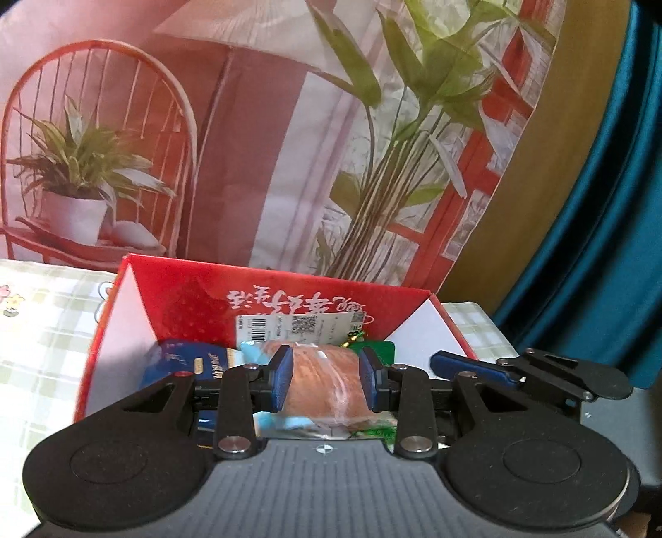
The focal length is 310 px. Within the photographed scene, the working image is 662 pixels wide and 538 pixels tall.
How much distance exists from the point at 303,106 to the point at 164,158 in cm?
21.5

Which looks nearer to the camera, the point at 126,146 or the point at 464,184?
the point at 126,146

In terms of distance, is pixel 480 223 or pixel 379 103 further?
pixel 480 223

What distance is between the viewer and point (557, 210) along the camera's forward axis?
0.585 m

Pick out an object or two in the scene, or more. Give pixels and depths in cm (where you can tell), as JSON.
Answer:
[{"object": "white barcode label", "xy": [298, 327], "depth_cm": 31.1}, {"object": "teal curtain", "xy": [600, 207]}, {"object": "blue packet", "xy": [195, 360]}, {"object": "open red strawberry box", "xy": [290, 290], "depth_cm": 28.0}, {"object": "orange bread packet", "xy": [325, 385]}, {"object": "green-checked tablecloth", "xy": [41, 331]}]

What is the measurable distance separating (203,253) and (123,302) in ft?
1.013

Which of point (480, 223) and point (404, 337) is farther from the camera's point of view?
point (480, 223)

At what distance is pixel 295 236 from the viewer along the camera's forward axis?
19.99 inches

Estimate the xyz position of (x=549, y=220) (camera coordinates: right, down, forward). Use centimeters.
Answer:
(55.3, -14.5, 60.3)

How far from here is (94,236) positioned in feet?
1.378

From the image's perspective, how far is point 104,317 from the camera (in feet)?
0.545

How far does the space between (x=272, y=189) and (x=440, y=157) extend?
0.279 metres

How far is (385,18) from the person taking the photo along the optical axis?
0.310 m

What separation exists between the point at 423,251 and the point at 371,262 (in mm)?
105

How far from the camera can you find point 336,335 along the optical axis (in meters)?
0.331

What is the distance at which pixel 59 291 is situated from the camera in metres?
0.298

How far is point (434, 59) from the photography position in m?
0.355

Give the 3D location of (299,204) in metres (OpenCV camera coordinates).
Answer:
(-0.040, -0.118, 0.475)
